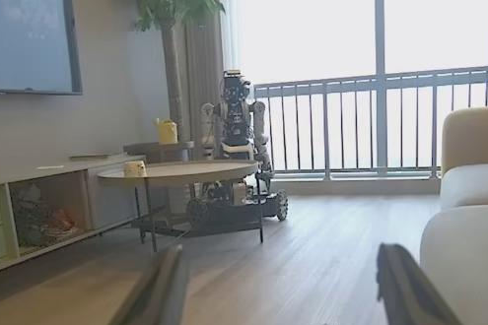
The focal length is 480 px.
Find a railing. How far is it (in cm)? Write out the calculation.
Position in the image: (349, 129)
Edge pixels: (372, 77), (380, 174)
Size in pixels = √((380 - 372)² + (174 - 77)²) = 97 px
Physical size ≈ 82.5 cm
Depth = focal length · physical size / size in pixels = 480 · 82.5 / 97 = 408.2 cm
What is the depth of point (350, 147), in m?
4.22
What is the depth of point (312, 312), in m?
1.75
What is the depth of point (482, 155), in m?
2.87
